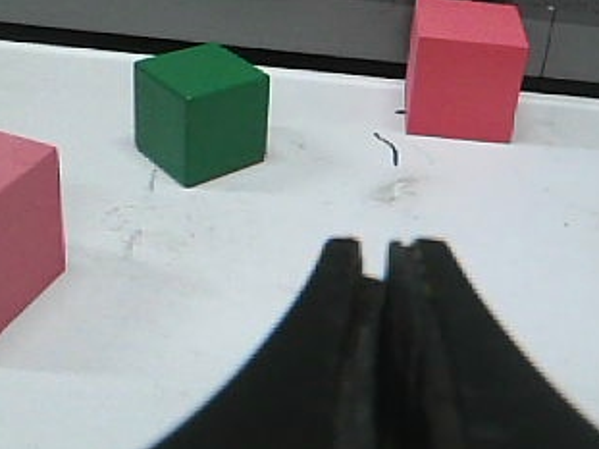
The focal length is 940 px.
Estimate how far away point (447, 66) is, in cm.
50.6
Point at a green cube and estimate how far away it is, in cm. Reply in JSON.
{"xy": [199, 97], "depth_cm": 43.8}
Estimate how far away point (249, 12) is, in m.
0.577
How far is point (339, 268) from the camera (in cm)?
11.3
